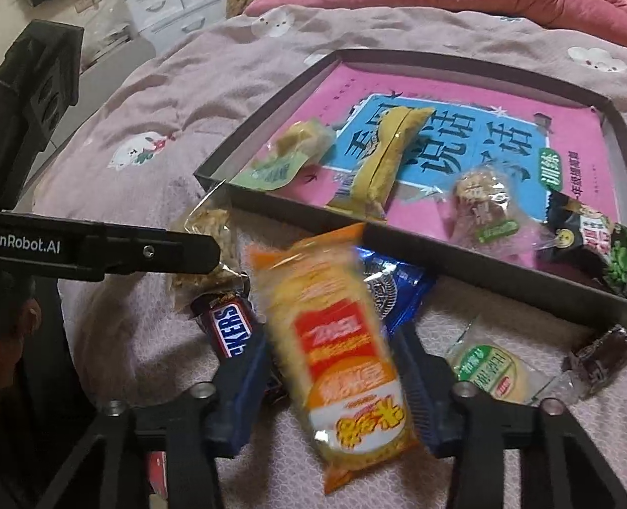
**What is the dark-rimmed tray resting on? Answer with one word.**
Blanket

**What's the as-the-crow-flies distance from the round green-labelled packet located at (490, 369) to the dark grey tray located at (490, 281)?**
about 4.4 centimetres

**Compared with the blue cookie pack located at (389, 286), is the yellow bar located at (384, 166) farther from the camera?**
yes

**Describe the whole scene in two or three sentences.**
A gripper holds or hovers around an orange and yellow snack pack in front of a dark-rimmed tray on a pale pinkish blanket. The tray has a pink and blue printed sheet with Chinese writing in it, and several wrapped snacks lie on top. More wrapped snacks are on the blanket, and a black robot part reaches in from the left.

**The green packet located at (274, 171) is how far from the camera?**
about 20.9 centimetres

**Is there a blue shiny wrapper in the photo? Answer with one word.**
Yes

